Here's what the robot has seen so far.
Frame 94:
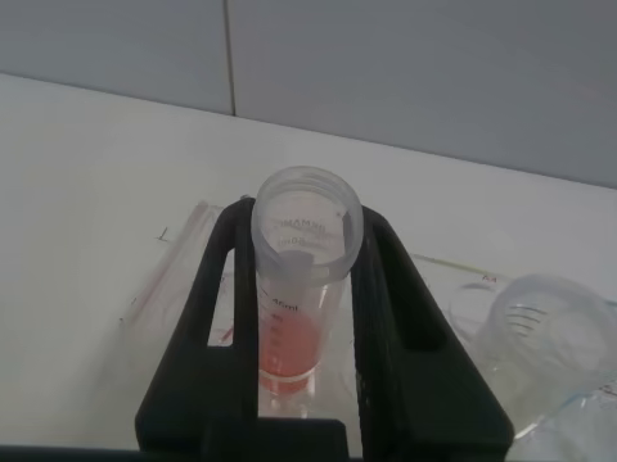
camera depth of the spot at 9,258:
11 inches.
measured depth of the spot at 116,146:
14 inches.
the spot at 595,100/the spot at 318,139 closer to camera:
The spot at 595,100.
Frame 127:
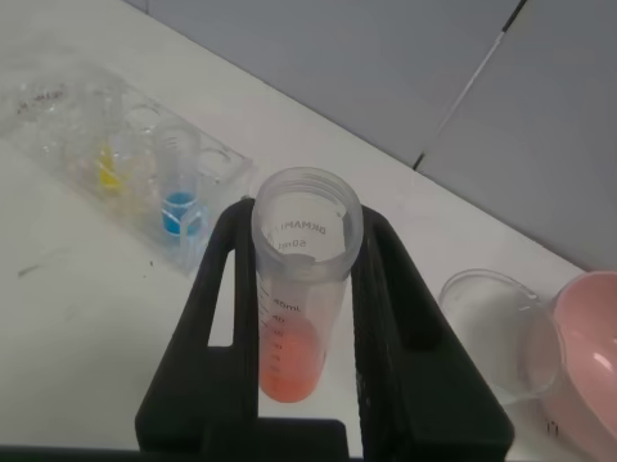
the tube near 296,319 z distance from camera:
5 inches.
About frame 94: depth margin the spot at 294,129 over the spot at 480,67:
3 inches.
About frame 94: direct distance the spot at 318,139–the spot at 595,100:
8 inches.
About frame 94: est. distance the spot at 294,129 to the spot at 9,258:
10 inches.
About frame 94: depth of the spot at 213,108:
15 inches.
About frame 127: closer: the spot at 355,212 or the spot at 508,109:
The spot at 355,212.
